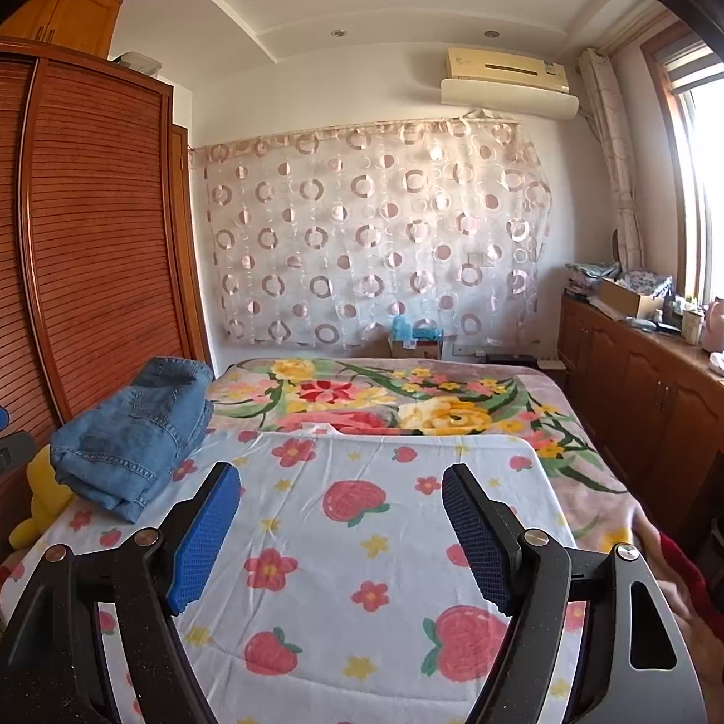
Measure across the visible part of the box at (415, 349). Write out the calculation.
True span ≈ 28.6 cm
Edges: (389, 348), (441, 350)
Apparent span = √((441 - 389)² + (350 - 348)²) = 52 px
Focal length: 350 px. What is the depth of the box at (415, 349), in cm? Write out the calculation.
Depth = focal length · true span / apparent span = 350 · 28.6 / 52 = 192.5 cm
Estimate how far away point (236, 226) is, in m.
1.936
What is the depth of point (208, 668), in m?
0.218
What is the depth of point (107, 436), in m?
0.408
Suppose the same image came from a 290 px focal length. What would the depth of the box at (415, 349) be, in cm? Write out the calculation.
Depth = focal length · true span / apparent span = 290 · 28.6 / 52 = 159.5 cm
